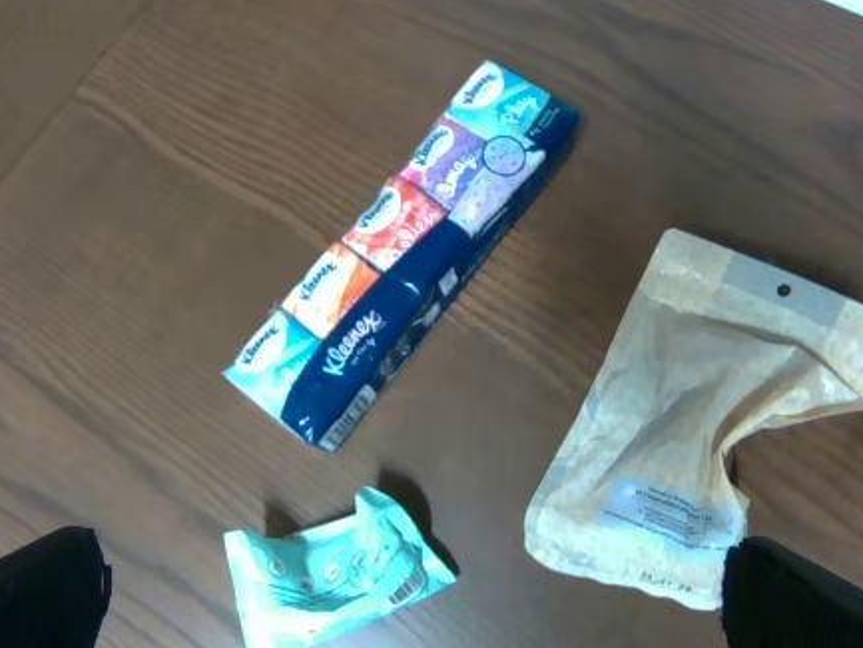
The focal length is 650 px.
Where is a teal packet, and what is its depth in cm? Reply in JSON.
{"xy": [321, 579], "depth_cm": 37.9}
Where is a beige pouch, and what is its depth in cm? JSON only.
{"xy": [748, 353], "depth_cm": 37.4}
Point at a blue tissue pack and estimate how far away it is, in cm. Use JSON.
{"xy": [491, 154], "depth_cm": 40.2}
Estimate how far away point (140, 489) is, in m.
0.430
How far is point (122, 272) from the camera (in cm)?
47.2
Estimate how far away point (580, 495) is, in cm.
38.1
